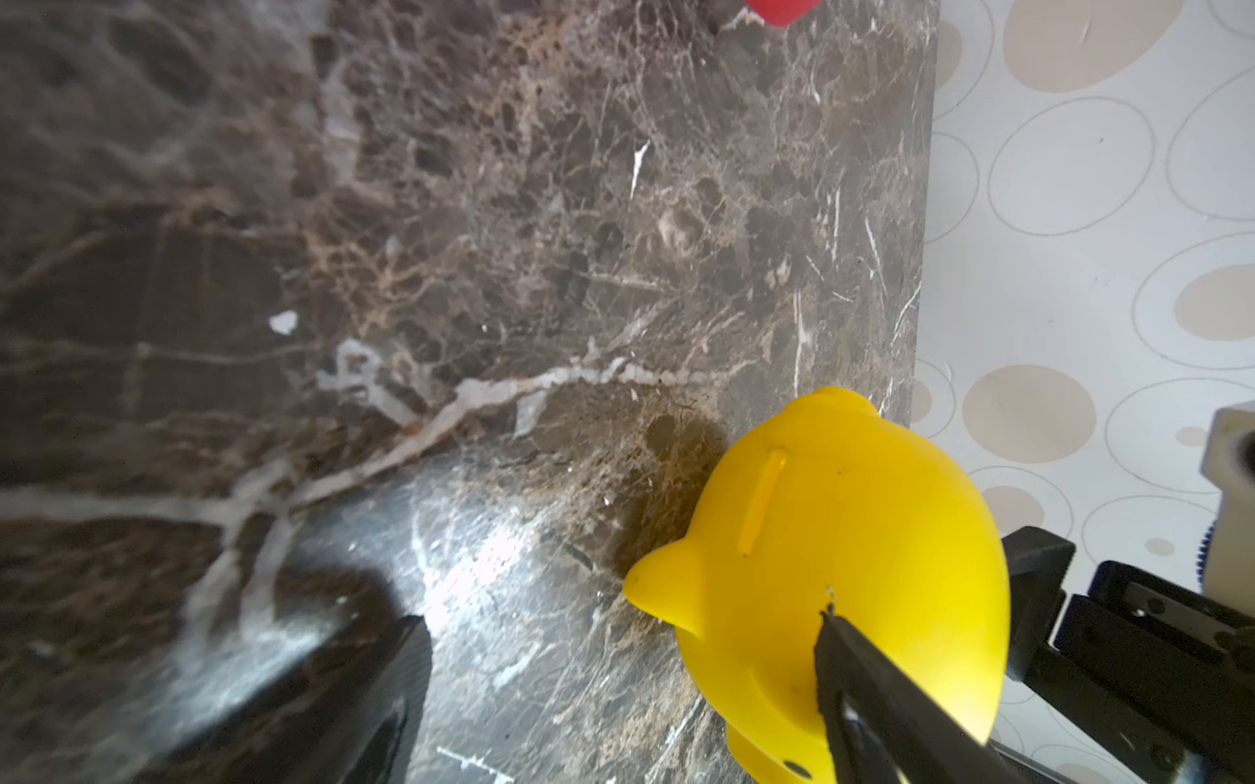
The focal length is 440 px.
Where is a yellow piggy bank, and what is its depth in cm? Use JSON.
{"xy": [838, 515], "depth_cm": 12.1}
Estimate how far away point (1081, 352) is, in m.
0.425
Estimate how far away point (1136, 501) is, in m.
0.433
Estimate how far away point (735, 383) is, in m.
0.195
